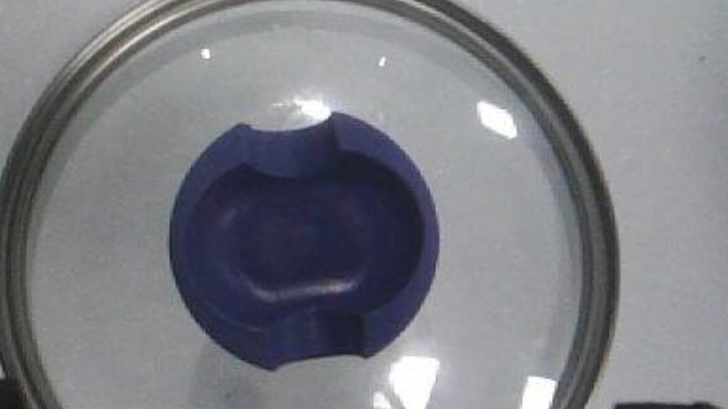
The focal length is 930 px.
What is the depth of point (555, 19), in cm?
27.4
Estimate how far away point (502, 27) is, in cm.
27.4
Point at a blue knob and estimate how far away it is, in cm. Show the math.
Location: (302, 238)
Opposite edges: (169, 255), (438, 228)
Apparent span = √((438 − 169)² + (255 − 228)²) = 270 px
True span ≈ 6.1 cm
Depth = focal length × true span ÷ apparent span = 930 × 6.1 ÷ 270 = 21.0 cm
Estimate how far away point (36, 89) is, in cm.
27.0
